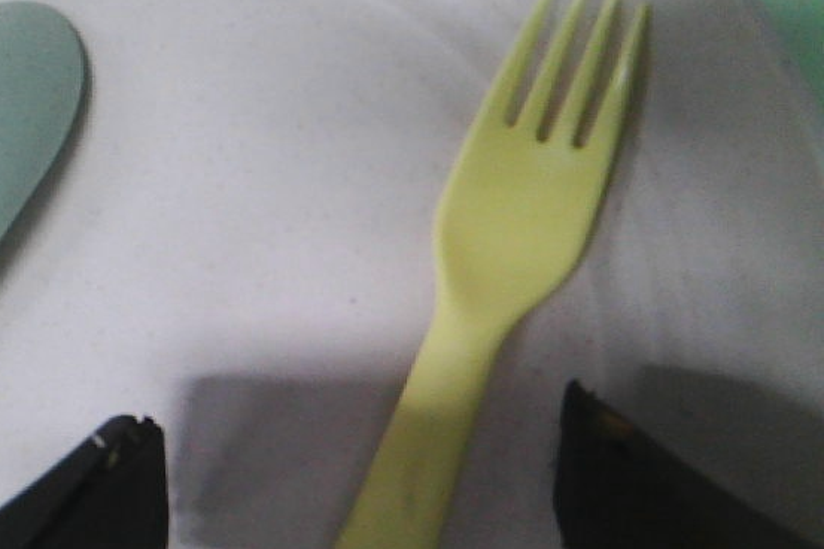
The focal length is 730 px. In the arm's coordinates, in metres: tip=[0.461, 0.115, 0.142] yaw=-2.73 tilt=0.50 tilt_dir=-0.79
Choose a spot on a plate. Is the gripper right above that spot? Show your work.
Plate: at (216, 273)
Where the gripper would land: (371, 455)
Error right in the picture ~ -0.029 m
Error up in the picture ~ 0.032 m
Picture right, in the arm's axes = (cos(yaw), sin(yaw)) = (cos(-2.73), sin(-2.73)) = (-0.916, -0.400)
Picture up, in the arm's axes = (-sin(yaw), cos(yaw)) = (0.400, -0.916)
Move = error right * picture right + error up * picture up = -0.029 * (-0.916, -0.400) + 0.032 * (0.400, -0.916) = (0.039, -0.018) m
Goal = tip + move = (0.461, 0.115) + (0.039, -0.018) = (0.500, 0.097) m
Length of the move = sqrt(0.039**2 + (-0.018)**2) = 0.043 m
Lined up (within 0.02 m)? 0.043 >= 0.02, so no
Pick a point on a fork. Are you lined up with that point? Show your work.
Fork: at (523, 190)
Where the gripper would land: (371, 455)
Error right in the picture ~ 0.027 m
Error up in the picture ~ 0.044 m
Picture right, in the arm's axes = (cos(yaw), sin(yaw)) = (cos(-2.73), sin(-2.73)) = (-0.916, -0.400)
Picture up, in the arm's axes = (-sin(yaw), cos(yaw)) = (0.400, -0.916)
Move = error right * picture right + error up * picture up = 0.027 * (-0.916, -0.400) + 0.044 * (0.400, -0.916) = (-0.007, -0.051) m
Goal = tip + move = (0.461, 0.115) + (-0.007, -0.051) = (0.454, 0.064) m
Length of the move = sqrt((-0.007)**2 + (-0.051)**2) = 0.051 m
Lined up (within 0.02 m)? 0.051 >= 0.02, so no
